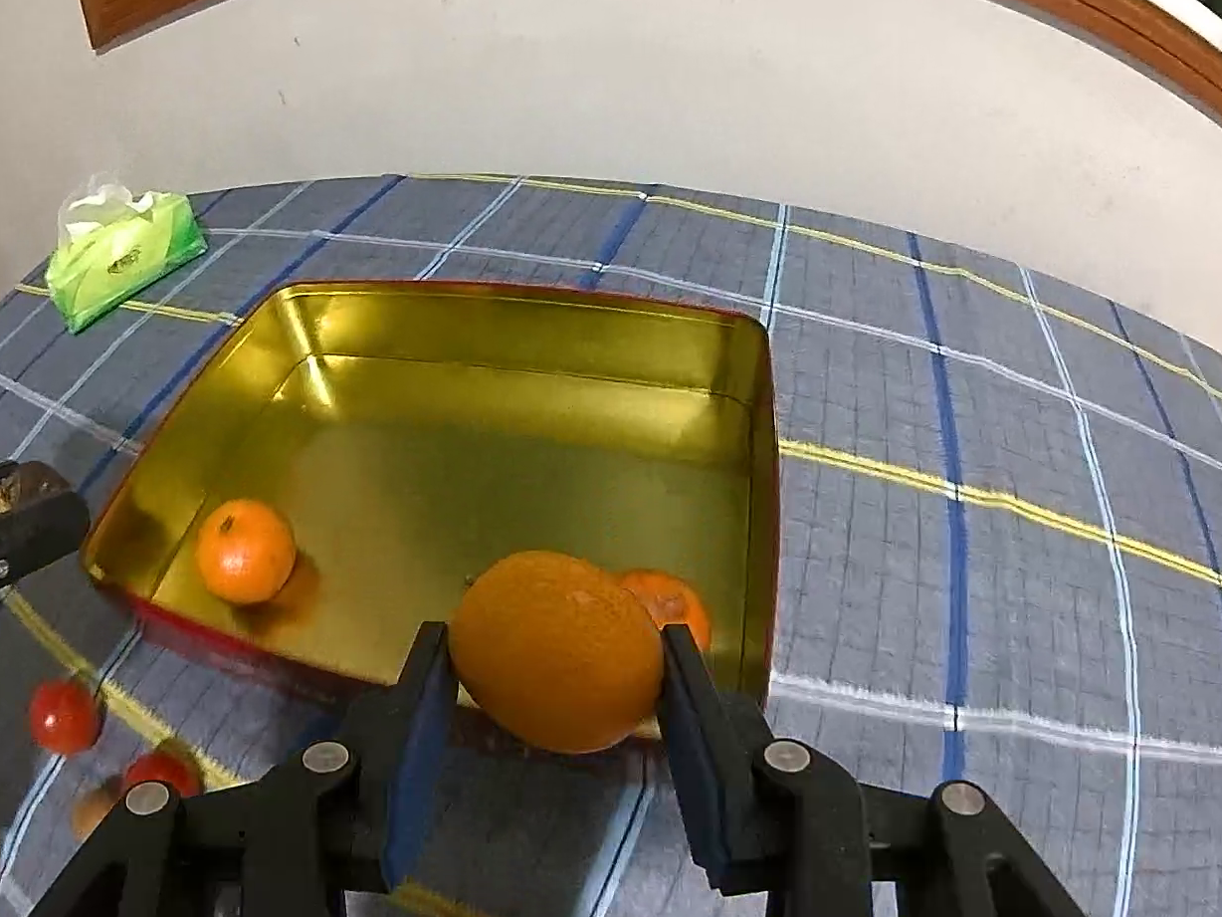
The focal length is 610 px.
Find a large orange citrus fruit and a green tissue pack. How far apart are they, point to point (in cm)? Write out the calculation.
Large orange citrus fruit: pixel (558, 654), depth ≈ 10.0 cm
Green tissue pack: pixel (116, 241), depth ≈ 35.6 cm
Gap in the image plane ≈ 39.9 cm
Depth gap = 35.6 − 10.0 = 25.6 cm
Straight-line distance = √(gap in the image plane² + depth gap²) = √(39.9² + 25.6²) = 47.4 cm
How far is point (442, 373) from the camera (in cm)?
29.4
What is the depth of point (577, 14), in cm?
43.2
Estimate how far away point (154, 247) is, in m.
0.383
